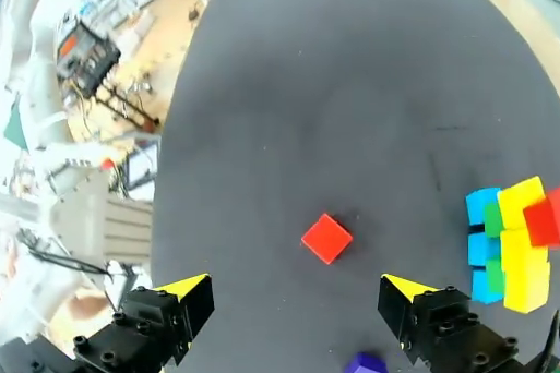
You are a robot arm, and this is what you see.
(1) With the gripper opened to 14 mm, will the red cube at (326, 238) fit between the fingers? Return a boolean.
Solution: false
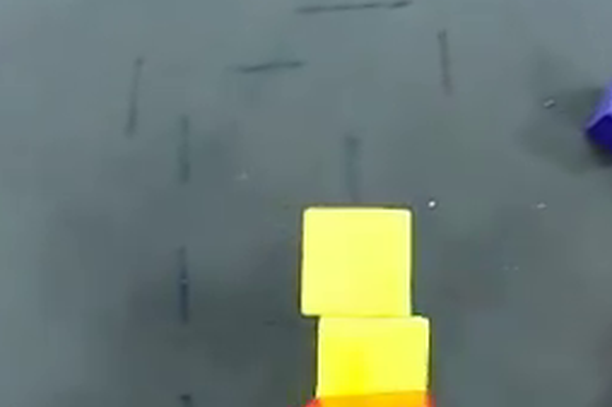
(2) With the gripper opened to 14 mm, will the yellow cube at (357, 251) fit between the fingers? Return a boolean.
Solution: false
